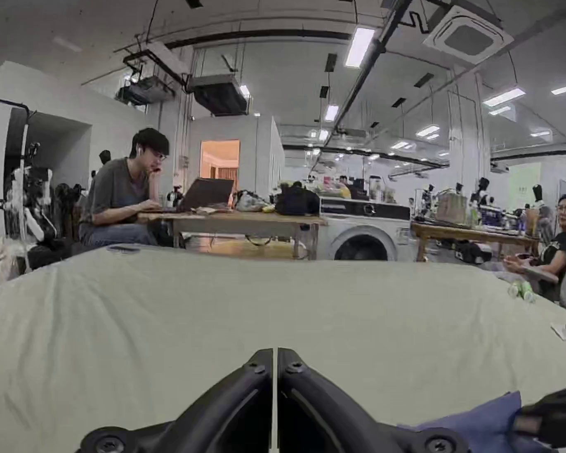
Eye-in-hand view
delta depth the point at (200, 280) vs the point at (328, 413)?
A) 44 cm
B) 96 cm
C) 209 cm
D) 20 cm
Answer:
A)
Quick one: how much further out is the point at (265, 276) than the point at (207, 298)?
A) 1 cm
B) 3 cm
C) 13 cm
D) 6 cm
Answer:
C)
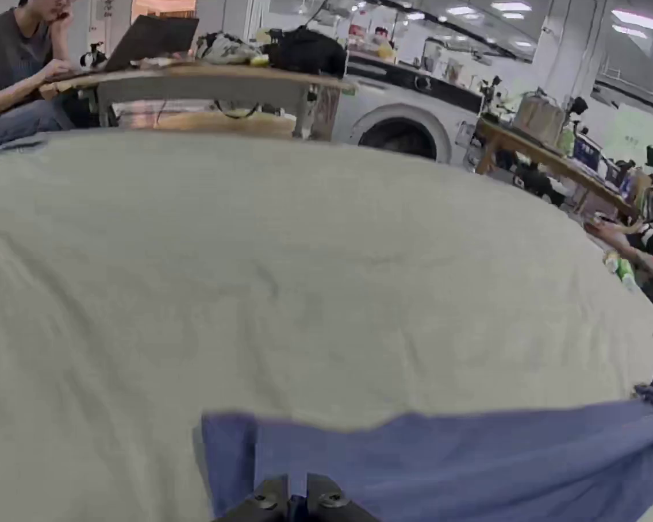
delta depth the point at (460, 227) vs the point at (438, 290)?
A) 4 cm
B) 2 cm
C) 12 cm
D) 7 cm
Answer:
C)
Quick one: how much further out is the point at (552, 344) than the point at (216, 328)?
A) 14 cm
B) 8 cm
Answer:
B)
